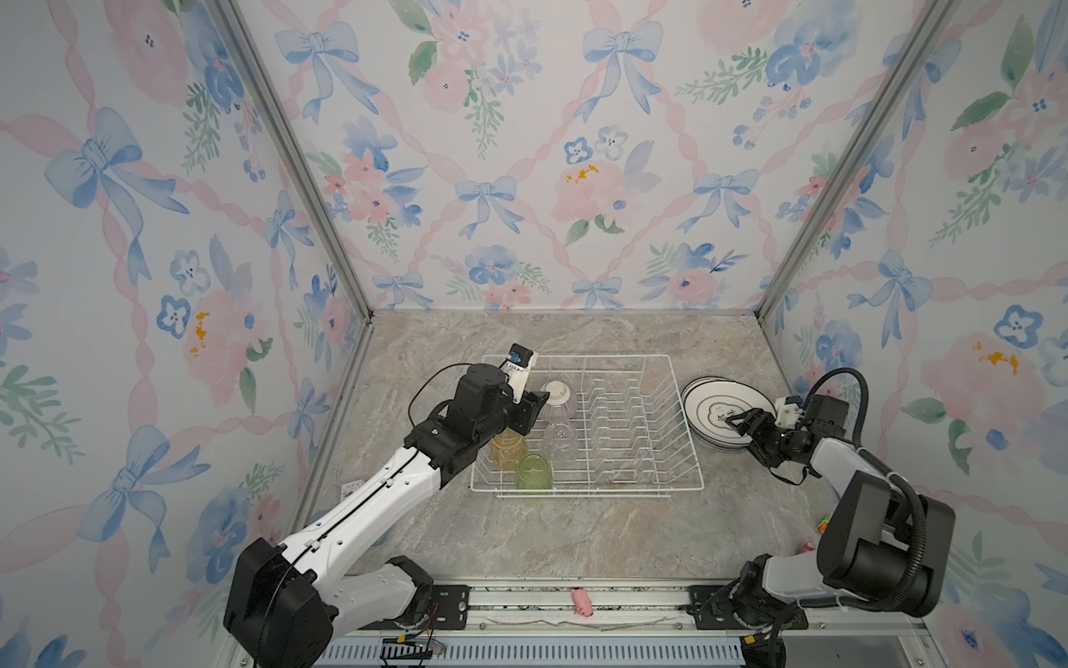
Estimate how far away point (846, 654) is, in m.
0.716
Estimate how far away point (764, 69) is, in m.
0.791
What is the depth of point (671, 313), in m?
1.252
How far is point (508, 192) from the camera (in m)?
0.985
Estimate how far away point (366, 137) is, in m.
0.883
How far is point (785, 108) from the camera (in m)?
0.842
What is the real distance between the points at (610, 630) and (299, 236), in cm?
103.4
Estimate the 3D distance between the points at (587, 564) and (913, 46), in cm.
110.9
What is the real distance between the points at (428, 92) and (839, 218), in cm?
94.9
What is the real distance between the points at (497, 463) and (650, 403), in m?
0.400
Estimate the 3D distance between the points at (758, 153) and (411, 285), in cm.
93.1
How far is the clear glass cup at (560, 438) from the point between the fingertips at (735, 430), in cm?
39.6
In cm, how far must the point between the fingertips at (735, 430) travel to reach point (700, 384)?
14.6
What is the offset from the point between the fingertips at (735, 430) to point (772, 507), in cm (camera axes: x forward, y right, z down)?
-4.6, 5.8, 15.3
